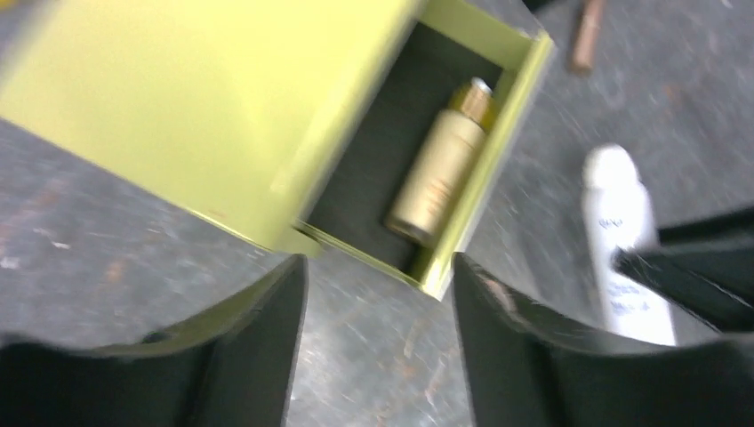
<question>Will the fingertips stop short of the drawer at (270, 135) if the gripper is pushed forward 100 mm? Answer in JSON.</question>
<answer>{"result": false}</answer>
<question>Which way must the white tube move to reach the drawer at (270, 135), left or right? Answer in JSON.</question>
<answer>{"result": "left"}</answer>
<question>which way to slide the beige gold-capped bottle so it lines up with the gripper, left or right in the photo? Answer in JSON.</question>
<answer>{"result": "left"}</answer>
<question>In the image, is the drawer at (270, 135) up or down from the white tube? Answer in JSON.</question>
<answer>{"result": "up"}</answer>
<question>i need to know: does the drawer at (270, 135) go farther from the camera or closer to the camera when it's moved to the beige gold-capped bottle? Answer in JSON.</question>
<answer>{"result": "farther"}</answer>
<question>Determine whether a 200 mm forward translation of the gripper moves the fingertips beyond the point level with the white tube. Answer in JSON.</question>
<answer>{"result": true}</answer>
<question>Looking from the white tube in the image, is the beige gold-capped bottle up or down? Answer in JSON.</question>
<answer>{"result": "up"}</answer>
